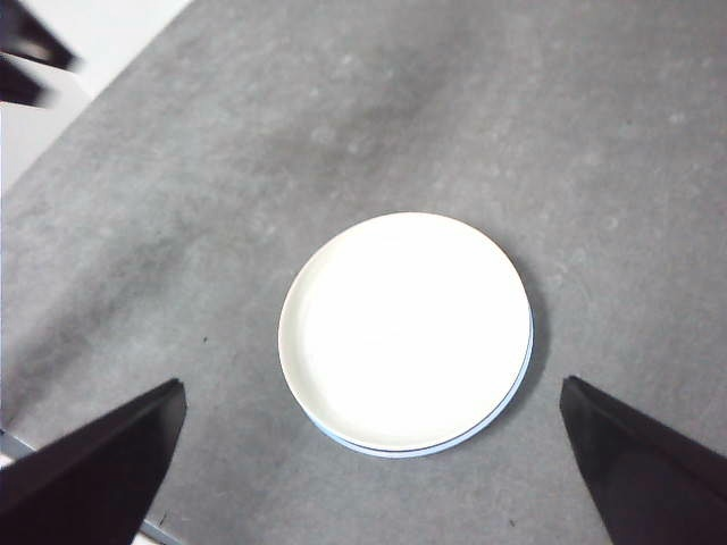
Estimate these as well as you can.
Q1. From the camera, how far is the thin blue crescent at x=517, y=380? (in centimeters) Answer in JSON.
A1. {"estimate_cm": 36.7}

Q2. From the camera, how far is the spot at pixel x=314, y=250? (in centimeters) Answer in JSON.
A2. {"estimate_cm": 52.1}

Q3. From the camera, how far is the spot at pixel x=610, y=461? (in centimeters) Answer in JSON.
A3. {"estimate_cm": 10.0}

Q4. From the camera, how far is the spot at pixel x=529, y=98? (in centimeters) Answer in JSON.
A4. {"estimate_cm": 55.8}

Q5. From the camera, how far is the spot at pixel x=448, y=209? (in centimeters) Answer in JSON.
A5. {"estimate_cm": 50.5}

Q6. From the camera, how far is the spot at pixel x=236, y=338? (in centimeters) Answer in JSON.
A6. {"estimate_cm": 48.3}

